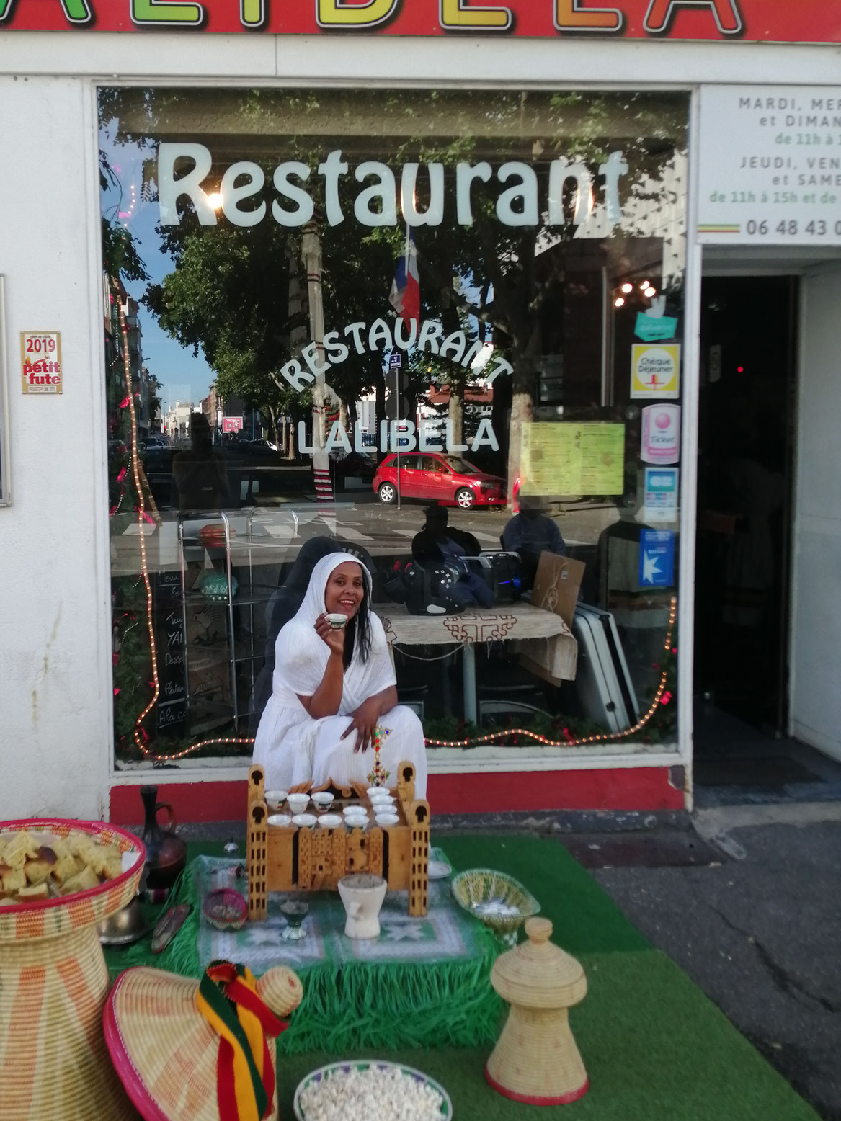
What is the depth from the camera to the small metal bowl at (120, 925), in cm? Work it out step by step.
Opposite edges: (101, 943), (144, 912)
Physical span across the view ≈ 18.3 cm
Span in the image = √((144 - 101)² + (943 - 912)²) = 53 px
Focal length ≈ 1080 px
Distance = focal length · physical span / span in the image = 1080 · 18.3 / 53 = 372.9 cm
